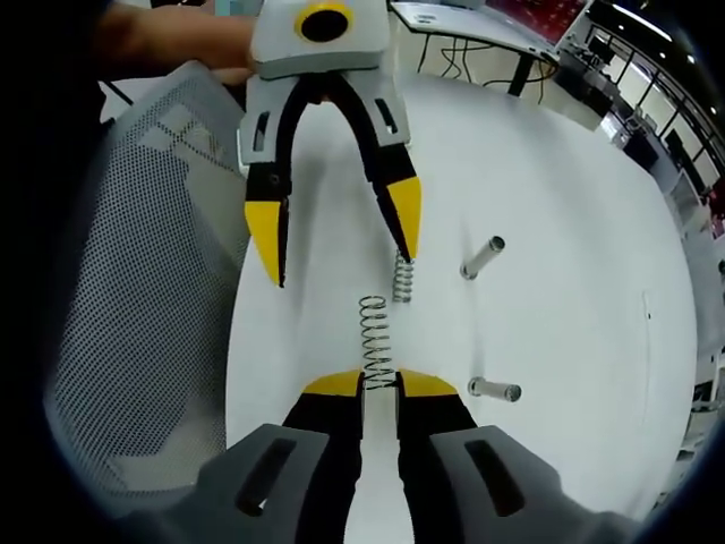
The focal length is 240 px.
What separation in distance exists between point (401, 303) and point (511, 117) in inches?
15.59

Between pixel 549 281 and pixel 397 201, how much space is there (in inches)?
7.68

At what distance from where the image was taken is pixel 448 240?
216mm

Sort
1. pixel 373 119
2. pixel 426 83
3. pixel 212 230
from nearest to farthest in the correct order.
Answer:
1. pixel 373 119
2. pixel 212 230
3. pixel 426 83

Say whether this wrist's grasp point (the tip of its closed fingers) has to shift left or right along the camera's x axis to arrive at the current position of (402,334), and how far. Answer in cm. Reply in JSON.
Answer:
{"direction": "right", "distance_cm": 2.0}

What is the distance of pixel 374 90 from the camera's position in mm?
114

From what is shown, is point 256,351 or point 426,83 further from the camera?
point 426,83

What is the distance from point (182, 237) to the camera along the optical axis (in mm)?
173

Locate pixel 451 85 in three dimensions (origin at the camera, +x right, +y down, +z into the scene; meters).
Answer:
(0.154, -0.350, 0.348)

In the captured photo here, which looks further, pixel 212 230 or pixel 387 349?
pixel 212 230

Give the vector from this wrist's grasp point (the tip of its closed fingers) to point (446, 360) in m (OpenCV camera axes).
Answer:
(0.056, 0.014, 0.049)

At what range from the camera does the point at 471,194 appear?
238 millimetres

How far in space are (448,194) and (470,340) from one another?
5.84 inches

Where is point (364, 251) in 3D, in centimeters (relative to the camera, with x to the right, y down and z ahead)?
(-0.7, -1.4, 21.0)

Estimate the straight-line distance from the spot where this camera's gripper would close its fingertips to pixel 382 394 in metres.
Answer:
0.054

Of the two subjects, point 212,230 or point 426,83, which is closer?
point 212,230

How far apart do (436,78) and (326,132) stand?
0.936 feet

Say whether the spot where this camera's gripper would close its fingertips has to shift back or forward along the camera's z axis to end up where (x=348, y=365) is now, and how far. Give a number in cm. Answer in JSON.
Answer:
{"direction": "forward", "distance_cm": 4.8}

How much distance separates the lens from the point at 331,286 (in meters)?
0.198

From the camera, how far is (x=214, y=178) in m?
0.202

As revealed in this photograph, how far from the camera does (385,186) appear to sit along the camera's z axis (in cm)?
12.5

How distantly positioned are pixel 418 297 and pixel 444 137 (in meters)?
0.219

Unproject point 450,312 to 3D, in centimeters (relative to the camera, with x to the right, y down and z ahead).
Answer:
(6.5, 3.8, 19.0)

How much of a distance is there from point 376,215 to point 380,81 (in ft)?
0.420

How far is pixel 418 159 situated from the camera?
0.256 m

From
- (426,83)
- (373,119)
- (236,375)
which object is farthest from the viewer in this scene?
(426,83)

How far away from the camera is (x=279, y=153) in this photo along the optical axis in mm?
114
